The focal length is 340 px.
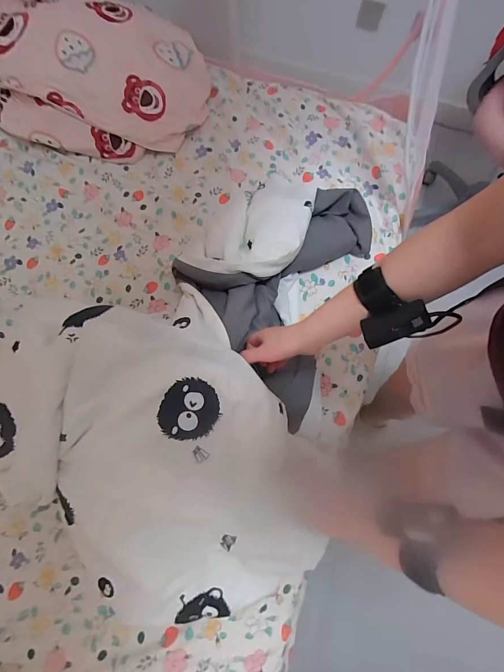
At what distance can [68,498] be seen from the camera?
48.4 cm

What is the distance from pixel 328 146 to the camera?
33.70 inches

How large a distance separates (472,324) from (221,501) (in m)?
0.44

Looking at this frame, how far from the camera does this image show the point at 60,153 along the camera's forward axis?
836mm

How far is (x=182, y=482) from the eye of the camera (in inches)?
18.60

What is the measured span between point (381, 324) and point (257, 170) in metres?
0.63

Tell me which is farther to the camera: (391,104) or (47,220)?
(391,104)

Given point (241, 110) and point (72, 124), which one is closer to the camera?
point (72, 124)

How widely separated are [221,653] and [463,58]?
5.053 feet

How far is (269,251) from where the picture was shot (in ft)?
2.06

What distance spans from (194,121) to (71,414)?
79.2 centimetres

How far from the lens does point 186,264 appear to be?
66.2 centimetres

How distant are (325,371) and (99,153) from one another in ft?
2.48

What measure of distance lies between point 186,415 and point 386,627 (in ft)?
4.23

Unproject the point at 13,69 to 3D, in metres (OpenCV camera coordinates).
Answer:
(-0.556, -0.621, 0.774)

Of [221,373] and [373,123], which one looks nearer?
[221,373]

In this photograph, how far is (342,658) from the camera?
3.696 ft

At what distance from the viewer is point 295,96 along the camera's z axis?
917 mm

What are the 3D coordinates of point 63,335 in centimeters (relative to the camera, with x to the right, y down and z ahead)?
(-25.0, -0.1, 44.5)

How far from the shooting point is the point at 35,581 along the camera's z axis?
2.003 ft

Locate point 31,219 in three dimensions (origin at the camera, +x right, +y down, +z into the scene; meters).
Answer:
(-0.528, -0.279, 0.799)

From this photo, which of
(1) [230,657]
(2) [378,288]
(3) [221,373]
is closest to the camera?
(2) [378,288]

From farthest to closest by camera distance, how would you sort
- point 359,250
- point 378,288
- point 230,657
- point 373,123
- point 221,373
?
point 373,123, point 359,250, point 230,657, point 221,373, point 378,288
